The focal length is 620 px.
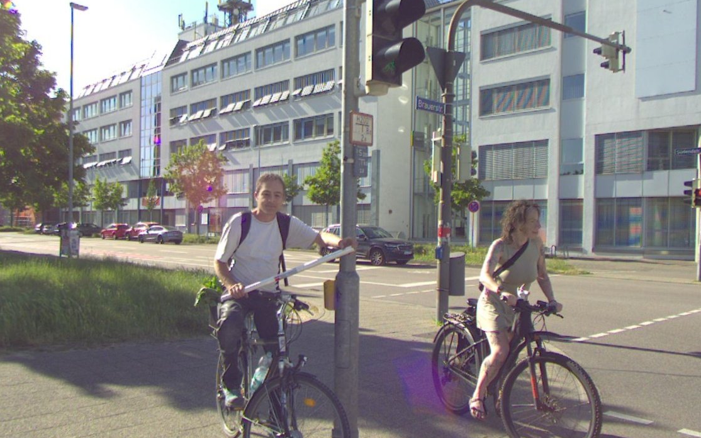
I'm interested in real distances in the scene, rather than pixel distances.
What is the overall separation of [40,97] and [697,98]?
31485 mm

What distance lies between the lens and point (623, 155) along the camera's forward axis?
3691cm

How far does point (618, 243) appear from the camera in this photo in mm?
37246

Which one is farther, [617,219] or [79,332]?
[617,219]

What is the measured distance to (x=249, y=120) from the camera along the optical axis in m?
58.3

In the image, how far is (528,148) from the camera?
143ft

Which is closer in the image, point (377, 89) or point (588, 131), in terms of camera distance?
point (377, 89)

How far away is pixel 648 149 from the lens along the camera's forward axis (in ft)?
118

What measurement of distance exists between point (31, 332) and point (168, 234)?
41.8 meters

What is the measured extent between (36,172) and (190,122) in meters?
44.1

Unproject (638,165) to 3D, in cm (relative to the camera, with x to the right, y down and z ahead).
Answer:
(1530, -274, 3640)

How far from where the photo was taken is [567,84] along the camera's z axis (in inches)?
1547

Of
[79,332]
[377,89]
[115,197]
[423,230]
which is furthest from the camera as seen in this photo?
[115,197]

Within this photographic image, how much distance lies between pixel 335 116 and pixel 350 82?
47.5 meters

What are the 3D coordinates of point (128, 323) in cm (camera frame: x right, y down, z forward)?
(-287, 130, 773)

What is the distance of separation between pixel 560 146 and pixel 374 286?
83.2ft

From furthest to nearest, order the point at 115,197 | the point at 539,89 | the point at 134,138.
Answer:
the point at 134,138
the point at 115,197
the point at 539,89

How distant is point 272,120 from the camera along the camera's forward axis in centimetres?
5623

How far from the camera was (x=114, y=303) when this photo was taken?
348 inches

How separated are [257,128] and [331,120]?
9.65 metres

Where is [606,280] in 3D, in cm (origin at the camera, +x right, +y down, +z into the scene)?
(741, 178, 1963)

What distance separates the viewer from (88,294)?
29.8 feet

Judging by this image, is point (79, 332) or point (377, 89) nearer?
point (377, 89)
